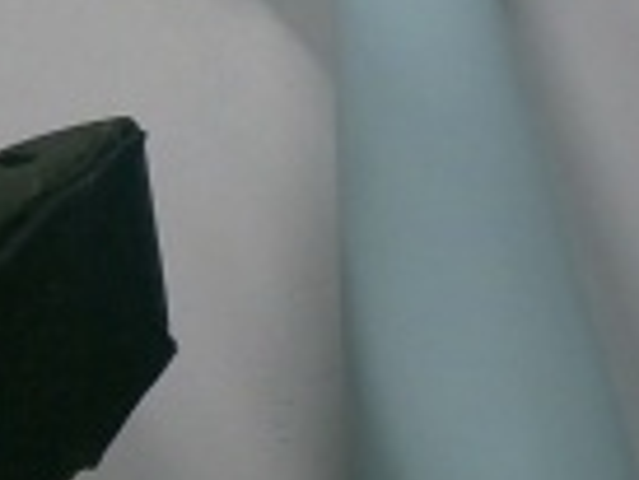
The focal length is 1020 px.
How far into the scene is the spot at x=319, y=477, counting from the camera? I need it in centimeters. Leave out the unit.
12.1
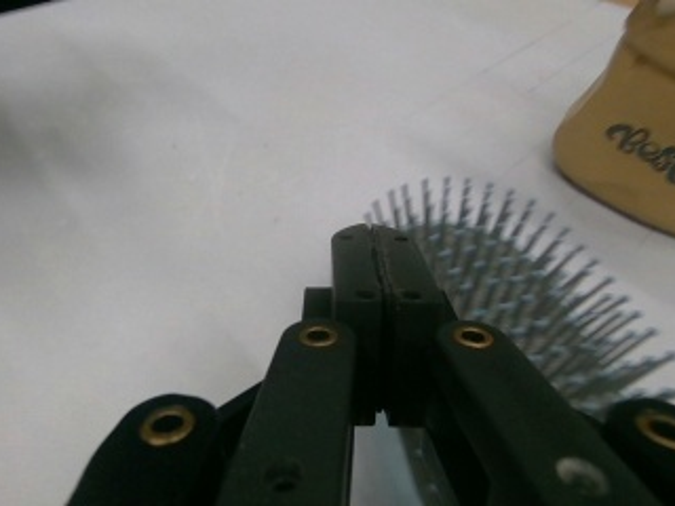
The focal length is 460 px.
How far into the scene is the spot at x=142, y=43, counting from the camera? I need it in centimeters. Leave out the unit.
28.6
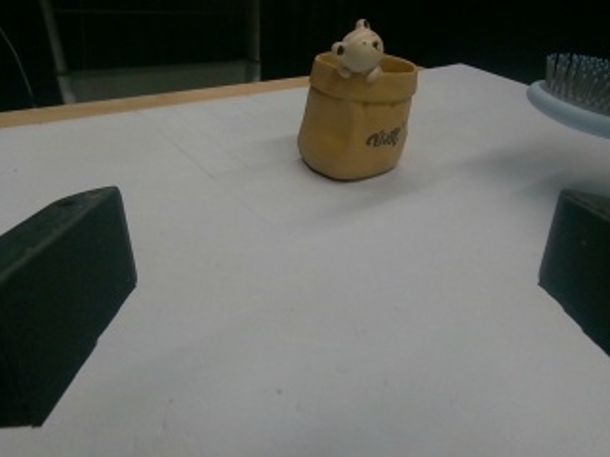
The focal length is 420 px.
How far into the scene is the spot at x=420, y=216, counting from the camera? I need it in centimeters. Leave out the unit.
27.4
